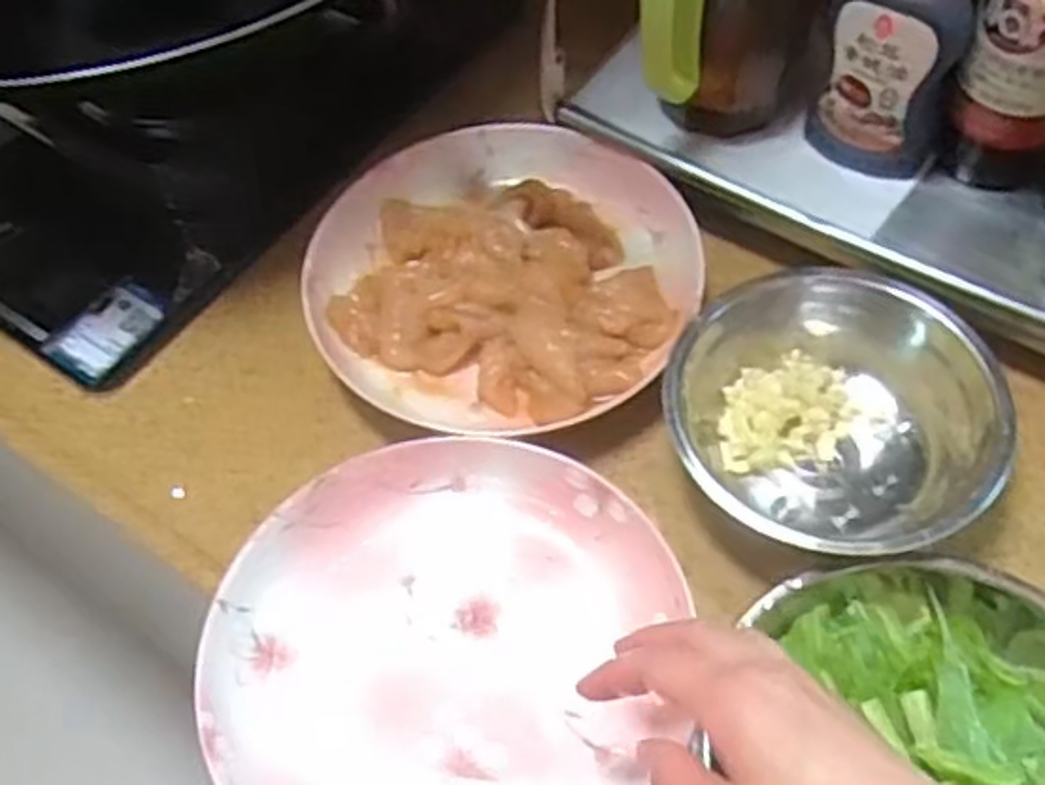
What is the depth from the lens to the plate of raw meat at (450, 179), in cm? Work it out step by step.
Edge pixels: (299, 280), (704, 278)
Physical size across the line of sight ≈ 22.1 cm
Size in pixels = sqrt((704 - 299)^2 + (280 - 278)^2) = 405 px
Focal length ≈ 1080 px
Depth = focal length * physical size / size in pixels = 1080 * 22.1 / 405 = 58.9 cm
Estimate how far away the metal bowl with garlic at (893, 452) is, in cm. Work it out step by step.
Edge pixels: (662, 406), (1014, 406)
Physical size across the line of sight ≈ 16.8 cm
Size in pixels = 1014 - 662 = 352 px
Depth = focal length * physical size / size in pixels = 1080 * 16.8 / 352 = 51.5 cm
